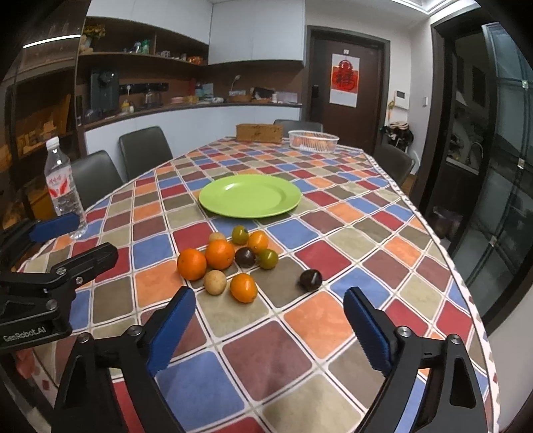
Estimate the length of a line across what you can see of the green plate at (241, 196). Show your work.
Physical size ≈ 21.7 cm
Edge pixels: (199, 196), (300, 196)
Apparent size = 300 - 199 = 101 px
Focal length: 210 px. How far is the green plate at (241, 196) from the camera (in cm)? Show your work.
Distance = focal length · physical size / apparent size = 210 · 21.7 / 101 = 45.1 cm
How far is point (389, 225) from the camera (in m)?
0.387
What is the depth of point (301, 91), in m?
1.873
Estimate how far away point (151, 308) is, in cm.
20.3
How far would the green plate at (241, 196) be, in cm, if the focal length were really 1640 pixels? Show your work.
Distance = focal length · physical size / apparent size = 1640 · 21.7 / 101 = 352.4 cm
